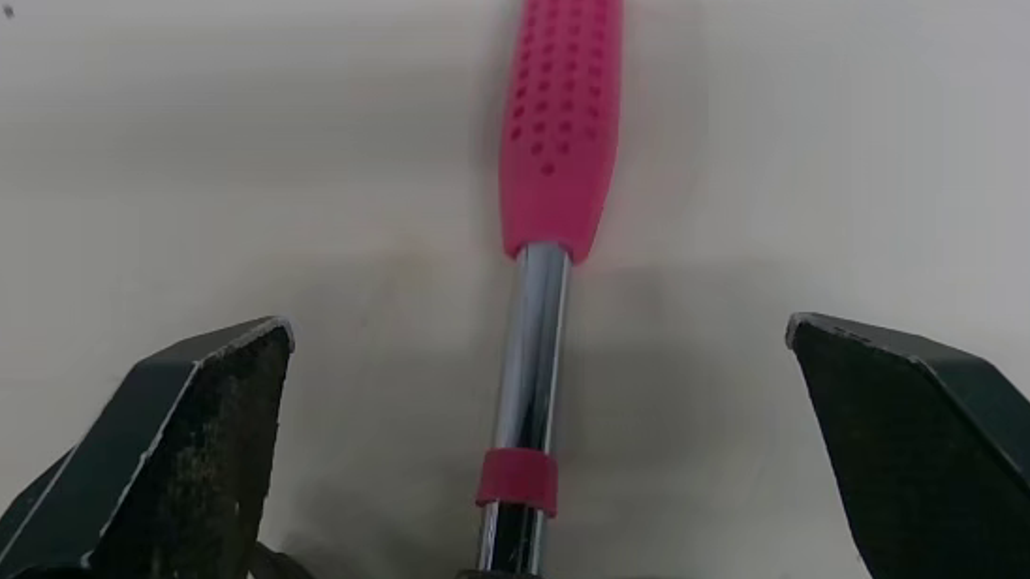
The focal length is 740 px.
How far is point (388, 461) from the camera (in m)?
0.119
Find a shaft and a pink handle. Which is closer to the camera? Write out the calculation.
Shaft: pixel (512, 527), depth ≈ 10.8 cm
Pink handle: pixel (562, 108), depth ≈ 14.0 cm
Compare the depths: 10.8 < 14.0
Answer: shaft
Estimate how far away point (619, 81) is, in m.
0.147
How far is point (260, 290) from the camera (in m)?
0.136
